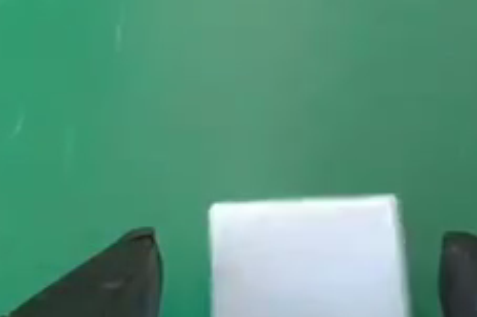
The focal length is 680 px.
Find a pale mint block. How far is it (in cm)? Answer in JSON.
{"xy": [309, 290], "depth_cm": 10.6}
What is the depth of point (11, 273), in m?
0.117
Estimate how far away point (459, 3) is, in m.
0.139
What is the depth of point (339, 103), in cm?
13.1
